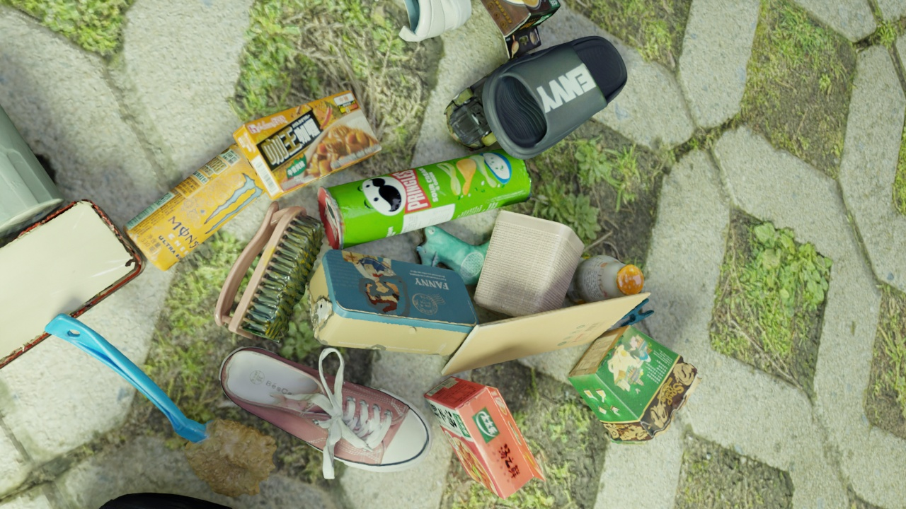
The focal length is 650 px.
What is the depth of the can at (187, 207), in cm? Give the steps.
Edges: (141, 251), (251, 166)
Real size across the line of sight ≈ 13.8 cm
Size in pixels = √((251 - 141)² + (251 - 166)²) = 139 px
Depth = focal length × real size / size in pixels = 650 × 13.8 / 139 = 64.5 cm
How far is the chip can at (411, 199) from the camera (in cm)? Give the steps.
Edges: (320, 220), (528, 174)
Real size across the line of sight ≈ 23.8 cm
Size in pixels = √((528 - 320)² + (220 - 174)²) = 213 px
Depth = focal length × real size / size in pixels = 650 × 23.8 / 213 = 72.6 cm
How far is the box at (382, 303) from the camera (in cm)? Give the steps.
Edges: (308, 299), (477, 317)
Real size across the line of sight ≈ 17.7 cm
Size in pixels = √((477 - 308)² + (317 - 299)²) = 170 px
Depth = focal length × real size / size in pixels = 650 × 17.7 / 170 = 67.7 cm
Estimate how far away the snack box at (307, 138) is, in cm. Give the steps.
Edges: (250, 165), (364, 115)
Real size across the line of sight ≈ 12.9 cm
Size in pixels = √((364 - 250)² + (165 - 115)²) = 124 px
Depth = focal length × real size / size in pixels = 650 × 12.9 / 124 = 67.6 cm
